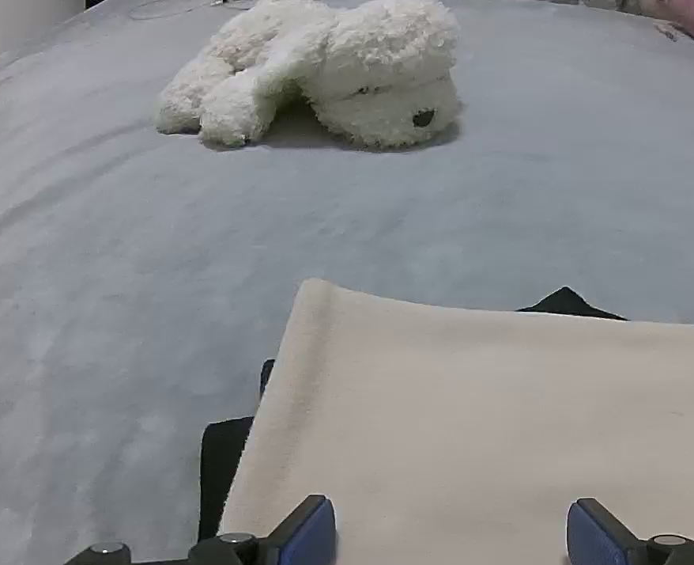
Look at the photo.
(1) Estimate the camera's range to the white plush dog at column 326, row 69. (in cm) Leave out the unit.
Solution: 42.0
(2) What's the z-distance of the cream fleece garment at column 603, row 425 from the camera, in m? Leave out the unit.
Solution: 0.187
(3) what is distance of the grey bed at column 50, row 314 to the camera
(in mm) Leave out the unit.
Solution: 290
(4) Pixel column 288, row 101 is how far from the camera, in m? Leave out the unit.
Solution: 0.476
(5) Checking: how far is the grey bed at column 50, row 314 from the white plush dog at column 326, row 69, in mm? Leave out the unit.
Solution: 257
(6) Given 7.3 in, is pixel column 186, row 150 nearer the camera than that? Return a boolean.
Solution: false
